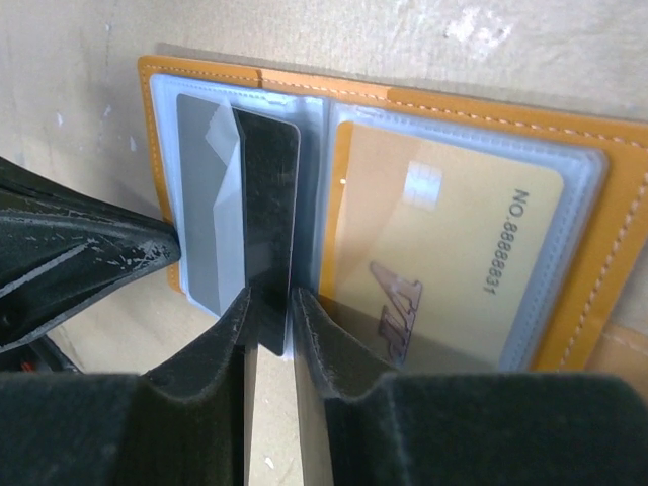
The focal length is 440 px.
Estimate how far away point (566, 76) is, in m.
0.086
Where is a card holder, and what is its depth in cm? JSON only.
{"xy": [616, 159], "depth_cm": 8.3}
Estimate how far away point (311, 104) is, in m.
0.122
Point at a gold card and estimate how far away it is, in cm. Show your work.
Location: (442, 208)
Endpoints: (326, 232), (528, 280)
Size in the image = sqrt((528 - 326)**2 + (280 - 232)**2) = 208 px
Real size ~ 5.3 cm
Distance from the camera = focal length * real size / size in the image = 440 * 5.3 / 208 = 11.2 cm
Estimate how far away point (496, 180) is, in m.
0.094
